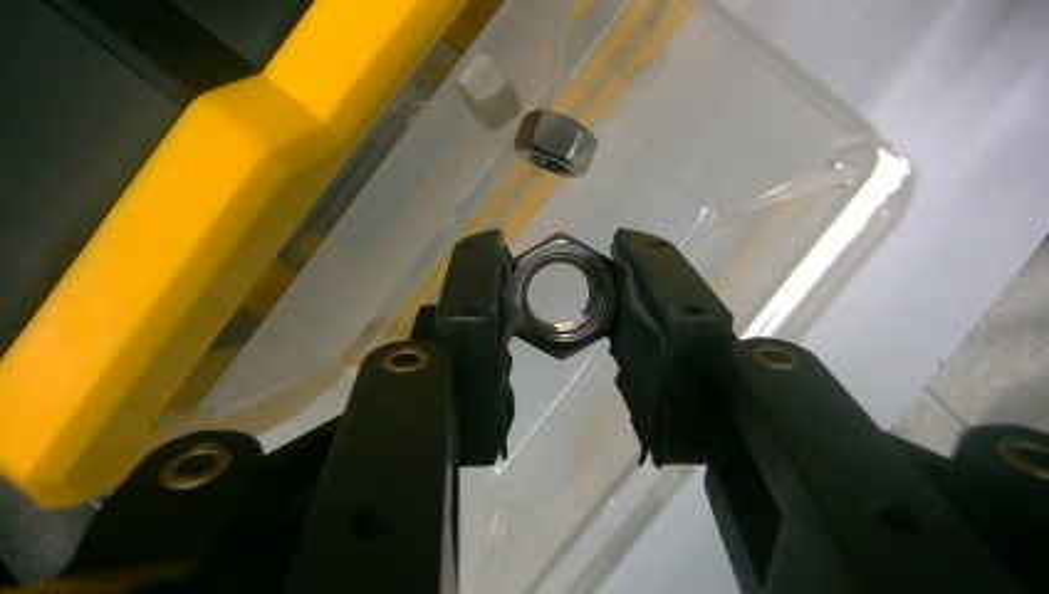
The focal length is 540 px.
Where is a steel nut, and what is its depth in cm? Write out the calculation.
Pixel: (555, 142)
Endpoints: (521, 129), (593, 157)
Apparent size = √((593 − 521)² + (157 − 129)²) = 77 px
Actual size ≈ 2.2 cm
Distance = focal length × actual size / apparent size = 540 × 2.2 / 77 = 15.4 cm
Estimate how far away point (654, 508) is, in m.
0.392
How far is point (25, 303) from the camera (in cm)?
7.9
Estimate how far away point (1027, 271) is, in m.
0.404
